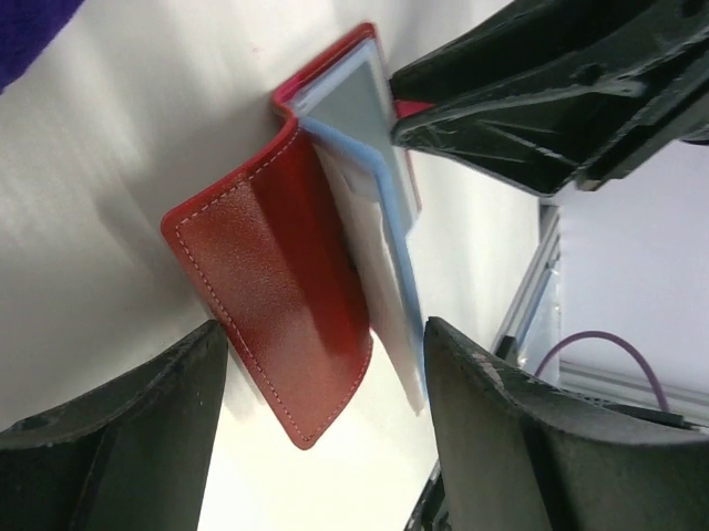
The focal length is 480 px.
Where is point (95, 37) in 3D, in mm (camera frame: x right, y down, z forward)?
(-64, -56, 114)

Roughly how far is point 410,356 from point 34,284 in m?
0.11

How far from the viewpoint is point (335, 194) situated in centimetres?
15.4

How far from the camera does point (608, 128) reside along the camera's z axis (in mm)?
197

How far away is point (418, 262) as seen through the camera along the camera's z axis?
0.937ft

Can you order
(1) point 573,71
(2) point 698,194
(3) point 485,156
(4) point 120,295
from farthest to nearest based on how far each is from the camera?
(2) point 698,194, (3) point 485,156, (1) point 573,71, (4) point 120,295

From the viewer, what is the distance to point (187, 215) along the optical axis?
0.392 ft

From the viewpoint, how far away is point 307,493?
0.22 metres

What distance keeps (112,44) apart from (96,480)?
105 millimetres

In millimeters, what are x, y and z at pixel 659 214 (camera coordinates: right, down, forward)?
(335, -57, 541)

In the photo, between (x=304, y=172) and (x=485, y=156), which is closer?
(x=304, y=172)

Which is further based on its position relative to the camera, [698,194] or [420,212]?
[698,194]

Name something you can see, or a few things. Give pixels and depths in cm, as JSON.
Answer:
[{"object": "raised cover", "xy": [322, 332], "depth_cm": 16.4}]

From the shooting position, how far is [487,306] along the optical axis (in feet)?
1.35

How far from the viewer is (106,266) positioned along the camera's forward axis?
0.407ft

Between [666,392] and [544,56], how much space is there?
64.2 cm

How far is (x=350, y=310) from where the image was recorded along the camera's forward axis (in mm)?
173

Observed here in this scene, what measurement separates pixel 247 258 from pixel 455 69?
0.14 m
